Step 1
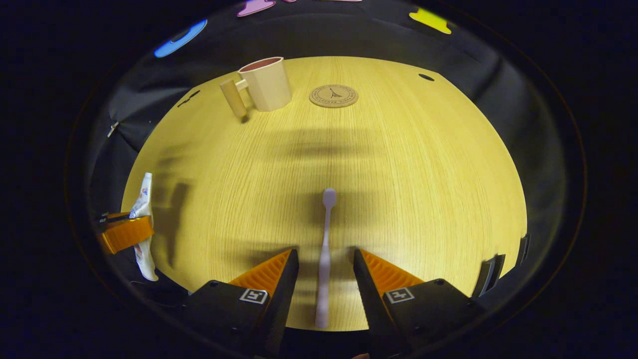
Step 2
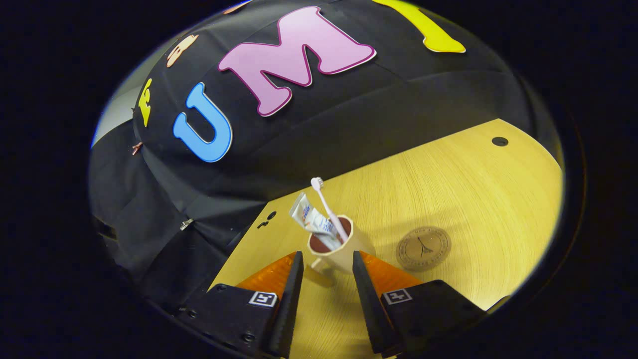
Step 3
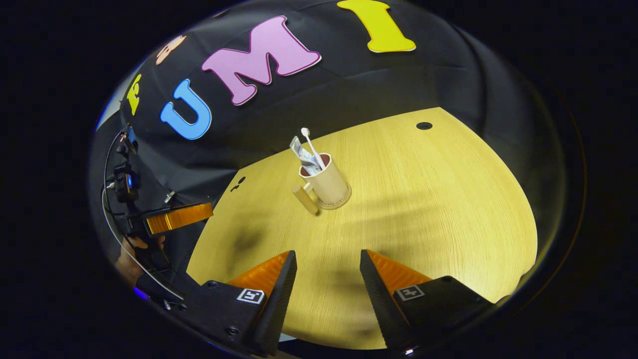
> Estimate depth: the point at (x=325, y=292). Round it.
22 centimeters
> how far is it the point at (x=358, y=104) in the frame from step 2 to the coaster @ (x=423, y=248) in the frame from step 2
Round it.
39 centimeters
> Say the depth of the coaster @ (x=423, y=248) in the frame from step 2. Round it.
20 centimeters
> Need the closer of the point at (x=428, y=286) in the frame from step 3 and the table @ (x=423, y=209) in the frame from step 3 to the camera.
The point at (x=428, y=286) in the frame from step 3
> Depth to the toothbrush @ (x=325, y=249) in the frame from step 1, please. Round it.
16 centimeters
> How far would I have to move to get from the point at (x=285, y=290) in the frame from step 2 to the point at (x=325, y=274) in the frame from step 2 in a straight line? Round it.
23 centimeters
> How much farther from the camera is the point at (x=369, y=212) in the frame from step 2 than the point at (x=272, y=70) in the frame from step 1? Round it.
17 centimeters
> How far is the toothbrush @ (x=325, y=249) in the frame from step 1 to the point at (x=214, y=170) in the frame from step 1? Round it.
22 centimeters
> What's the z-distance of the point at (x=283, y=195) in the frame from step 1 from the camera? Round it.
20 centimeters
